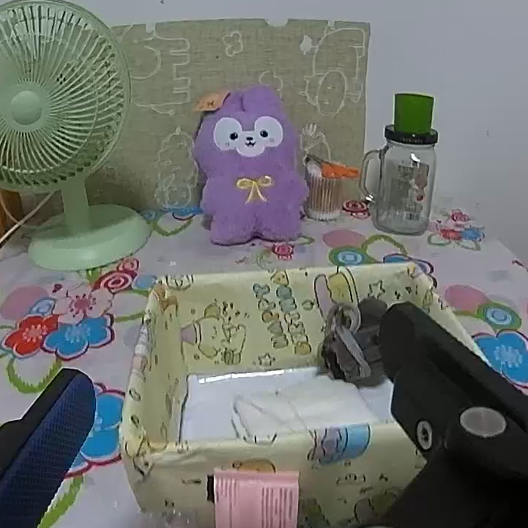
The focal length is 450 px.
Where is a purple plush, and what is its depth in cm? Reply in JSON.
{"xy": [250, 173], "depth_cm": 56.4}
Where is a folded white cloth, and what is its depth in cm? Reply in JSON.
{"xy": [305, 407], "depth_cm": 28.6}
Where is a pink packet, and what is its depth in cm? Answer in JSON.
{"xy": [257, 510], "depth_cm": 18.4}
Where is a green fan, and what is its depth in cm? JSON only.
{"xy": [37, 129], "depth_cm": 40.2}
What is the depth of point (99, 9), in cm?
55.3
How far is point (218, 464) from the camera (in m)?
0.186
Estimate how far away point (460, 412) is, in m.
0.064
